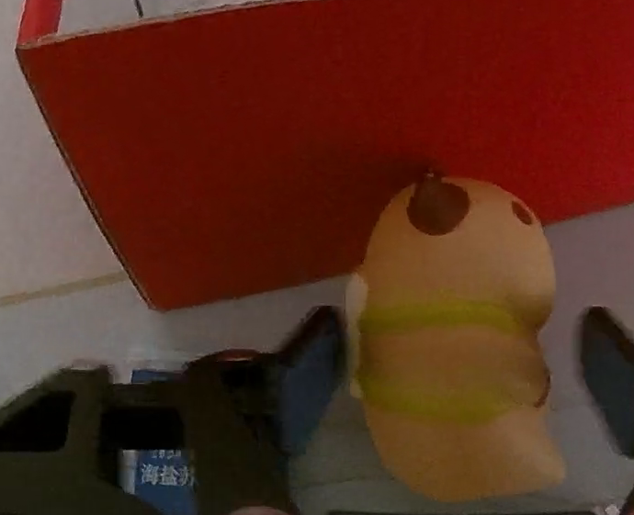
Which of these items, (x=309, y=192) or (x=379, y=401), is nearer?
(x=379, y=401)

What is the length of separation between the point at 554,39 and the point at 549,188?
66mm

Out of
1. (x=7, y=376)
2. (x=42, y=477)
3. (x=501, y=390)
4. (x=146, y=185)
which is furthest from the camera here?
(x=7, y=376)

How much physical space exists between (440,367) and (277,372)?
3.9cm

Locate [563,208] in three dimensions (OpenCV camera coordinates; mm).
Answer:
(76, -14, 203)

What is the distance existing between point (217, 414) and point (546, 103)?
0.349 feet

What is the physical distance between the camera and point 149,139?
13.6cm

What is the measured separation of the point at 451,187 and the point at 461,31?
3.2 cm

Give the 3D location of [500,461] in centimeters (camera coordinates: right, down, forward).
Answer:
(3.5, 4.2, 13.1)

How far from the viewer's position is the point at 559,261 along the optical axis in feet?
0.671

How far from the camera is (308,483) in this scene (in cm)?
17.8

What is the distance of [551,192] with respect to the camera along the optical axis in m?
0.191

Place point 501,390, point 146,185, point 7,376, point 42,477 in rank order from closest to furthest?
point 42,477 < point 501,390 < point 146,185 < point 7,376

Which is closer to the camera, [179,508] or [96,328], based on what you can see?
[179,508]

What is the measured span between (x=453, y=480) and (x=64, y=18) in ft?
0.401

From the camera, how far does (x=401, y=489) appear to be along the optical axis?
0.175m

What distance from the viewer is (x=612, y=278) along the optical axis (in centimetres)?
20.0

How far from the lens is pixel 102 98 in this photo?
0.124 meters

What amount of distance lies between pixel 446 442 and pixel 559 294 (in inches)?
3.34

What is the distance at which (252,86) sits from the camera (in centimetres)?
12.9

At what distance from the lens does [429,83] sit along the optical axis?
0.450 ft

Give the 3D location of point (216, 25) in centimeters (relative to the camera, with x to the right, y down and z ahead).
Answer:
(-1.8, -3.9, 11.3)

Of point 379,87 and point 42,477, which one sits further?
point 379,87
